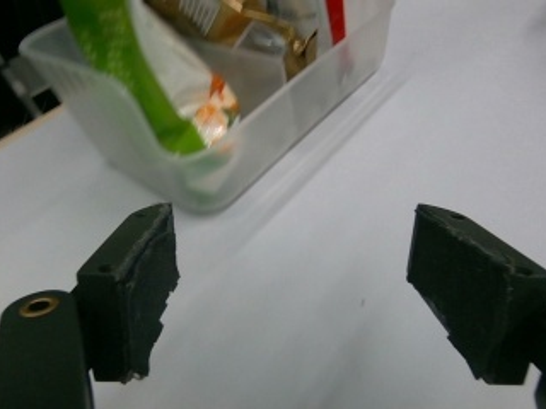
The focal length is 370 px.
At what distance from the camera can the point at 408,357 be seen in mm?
155

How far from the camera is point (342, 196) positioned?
0.724 feet

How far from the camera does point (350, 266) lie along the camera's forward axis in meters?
0.19

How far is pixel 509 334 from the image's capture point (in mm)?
72

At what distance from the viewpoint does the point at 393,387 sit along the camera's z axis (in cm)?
14.8

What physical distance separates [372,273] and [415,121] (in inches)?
5.02

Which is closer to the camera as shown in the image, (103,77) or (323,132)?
(103,77)

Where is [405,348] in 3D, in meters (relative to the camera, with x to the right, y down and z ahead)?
(0.056, 0.061, 0.157)

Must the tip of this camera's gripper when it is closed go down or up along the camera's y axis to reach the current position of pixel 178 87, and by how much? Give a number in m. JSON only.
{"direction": "up", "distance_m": 0.065}

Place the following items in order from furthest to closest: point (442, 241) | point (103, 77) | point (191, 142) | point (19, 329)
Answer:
1. point (191, 142)
2. point (103, 77)
3. point (442, 241)
4. point (19, 329)

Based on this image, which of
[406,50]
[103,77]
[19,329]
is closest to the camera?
[19,329]

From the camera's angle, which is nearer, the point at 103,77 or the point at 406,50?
the point at 103,77

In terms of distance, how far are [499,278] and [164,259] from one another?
0.07 metres

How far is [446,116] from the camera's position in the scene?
0.26 m

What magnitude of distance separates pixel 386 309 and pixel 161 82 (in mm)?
149

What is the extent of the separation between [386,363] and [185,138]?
140mm

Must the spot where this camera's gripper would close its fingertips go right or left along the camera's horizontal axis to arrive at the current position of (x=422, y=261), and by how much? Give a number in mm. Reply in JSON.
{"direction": "right", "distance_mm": 33}

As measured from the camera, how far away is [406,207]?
209 mm

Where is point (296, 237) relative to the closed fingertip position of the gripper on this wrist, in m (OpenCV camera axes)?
(0.007, 0.011, 0.091)

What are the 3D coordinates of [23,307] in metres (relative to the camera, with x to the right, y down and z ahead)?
(-0.045, 0.019, 0.065)

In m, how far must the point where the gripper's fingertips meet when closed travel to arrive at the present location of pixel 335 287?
0.08

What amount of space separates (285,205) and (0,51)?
1.56 meters

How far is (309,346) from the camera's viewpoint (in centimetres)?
16.4

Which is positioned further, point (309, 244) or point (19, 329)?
point (309, 244)

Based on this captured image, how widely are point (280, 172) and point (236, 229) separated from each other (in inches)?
2.01

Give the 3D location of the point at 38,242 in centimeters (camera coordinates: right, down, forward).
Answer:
(-15.0, 2.4, 23.0)

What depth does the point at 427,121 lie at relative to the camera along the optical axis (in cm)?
25.6
